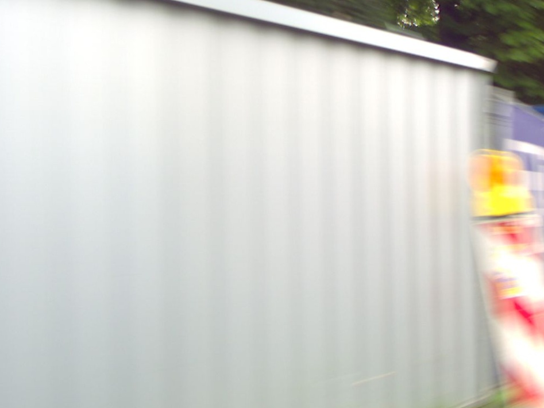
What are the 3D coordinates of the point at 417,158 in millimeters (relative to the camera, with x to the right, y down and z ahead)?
(787, -234, 3013)

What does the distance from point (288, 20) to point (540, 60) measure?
1032 cm

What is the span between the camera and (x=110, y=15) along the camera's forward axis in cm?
208

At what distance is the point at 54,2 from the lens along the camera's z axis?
1.96 m

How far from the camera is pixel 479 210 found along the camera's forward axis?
3353mm

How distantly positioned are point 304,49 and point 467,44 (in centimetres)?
107

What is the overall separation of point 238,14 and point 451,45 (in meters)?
1.40

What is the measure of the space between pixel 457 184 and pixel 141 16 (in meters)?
2.01

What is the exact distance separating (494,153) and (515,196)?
51cm

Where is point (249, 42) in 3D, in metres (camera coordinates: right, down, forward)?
(-0.09, -0.66, 2.42)

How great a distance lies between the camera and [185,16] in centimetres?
222

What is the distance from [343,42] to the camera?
9.06ft

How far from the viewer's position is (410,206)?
3028mm

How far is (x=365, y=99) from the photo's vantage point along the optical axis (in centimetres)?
282

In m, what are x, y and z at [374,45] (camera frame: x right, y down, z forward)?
(0.53, -0.79, 2.89)

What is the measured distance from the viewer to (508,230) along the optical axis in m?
3.13

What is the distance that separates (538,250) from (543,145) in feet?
2.53

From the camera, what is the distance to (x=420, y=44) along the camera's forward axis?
300 cm
